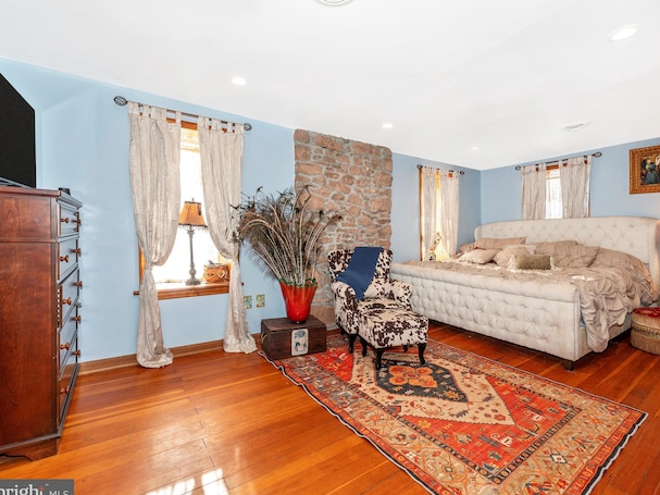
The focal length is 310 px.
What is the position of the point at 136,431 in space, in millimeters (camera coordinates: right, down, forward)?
(-1150, 1093, 1908)

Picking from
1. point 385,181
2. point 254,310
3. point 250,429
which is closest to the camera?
point 250,429

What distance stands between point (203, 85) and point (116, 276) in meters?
1.80

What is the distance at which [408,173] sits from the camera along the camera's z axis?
188 inches

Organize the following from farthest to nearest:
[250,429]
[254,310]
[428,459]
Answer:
[254,310] > [250,429] > [428,459]

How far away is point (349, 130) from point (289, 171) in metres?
0.87

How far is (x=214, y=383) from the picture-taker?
2.51 metres

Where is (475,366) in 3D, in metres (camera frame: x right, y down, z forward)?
(1.29, 1.04, 2.75)

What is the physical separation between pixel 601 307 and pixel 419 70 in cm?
255

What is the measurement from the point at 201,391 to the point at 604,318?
3400mm

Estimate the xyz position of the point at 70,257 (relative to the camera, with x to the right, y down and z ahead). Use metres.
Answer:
(-1.74, 0.06, 2.15)

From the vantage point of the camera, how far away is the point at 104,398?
228cm

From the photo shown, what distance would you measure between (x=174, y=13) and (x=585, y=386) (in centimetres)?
373

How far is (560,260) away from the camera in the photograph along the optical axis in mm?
4043

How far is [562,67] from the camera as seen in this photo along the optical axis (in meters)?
2.32

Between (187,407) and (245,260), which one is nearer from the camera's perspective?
(187,407)

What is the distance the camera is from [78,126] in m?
2.60

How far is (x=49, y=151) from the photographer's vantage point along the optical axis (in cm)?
249

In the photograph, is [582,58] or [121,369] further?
[121,369]

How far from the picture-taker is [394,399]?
86.4 inches

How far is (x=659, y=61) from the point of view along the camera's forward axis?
221cm

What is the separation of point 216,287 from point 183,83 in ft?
6.09

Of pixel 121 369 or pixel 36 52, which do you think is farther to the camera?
pixel 121 369
